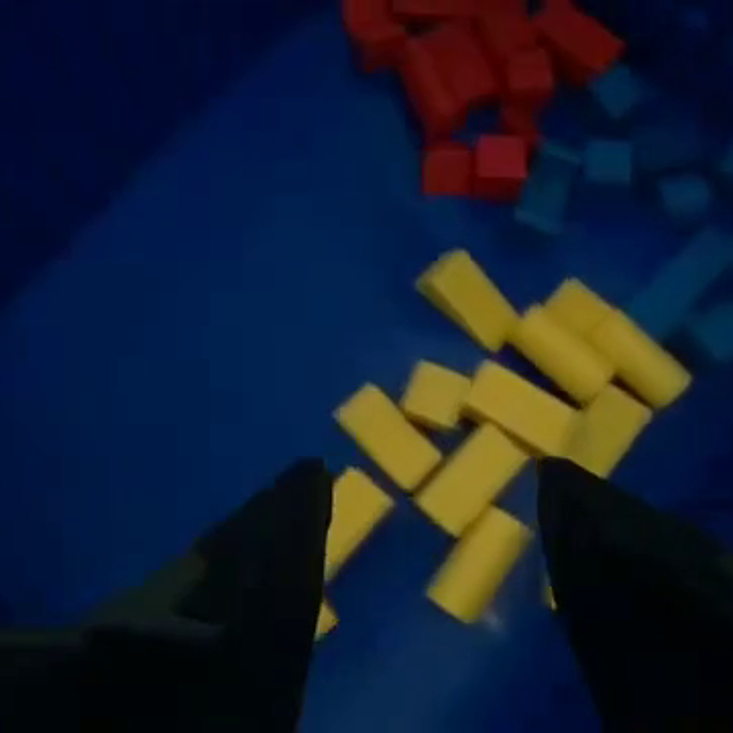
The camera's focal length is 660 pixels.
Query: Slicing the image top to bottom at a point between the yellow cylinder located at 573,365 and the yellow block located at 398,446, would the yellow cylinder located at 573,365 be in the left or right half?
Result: right
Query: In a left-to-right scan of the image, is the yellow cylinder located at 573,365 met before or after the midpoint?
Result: after
